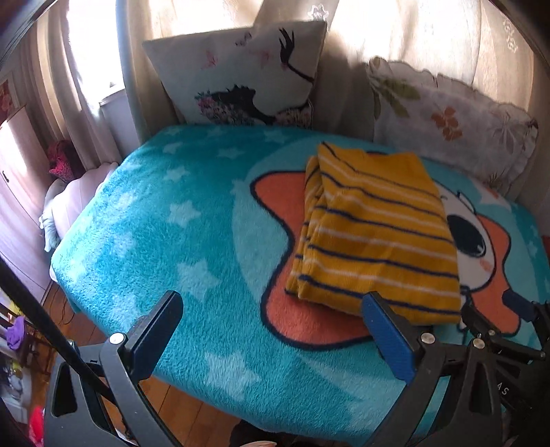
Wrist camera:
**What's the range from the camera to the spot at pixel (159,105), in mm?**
Approximately 482 millimeters.

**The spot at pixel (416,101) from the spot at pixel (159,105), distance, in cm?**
Approximately 65.8 centimeters.

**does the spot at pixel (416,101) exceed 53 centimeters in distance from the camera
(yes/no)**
No.

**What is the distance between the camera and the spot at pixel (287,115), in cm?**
Approximately 40.7 centimeters.

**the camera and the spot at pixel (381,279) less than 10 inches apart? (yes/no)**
Yes.

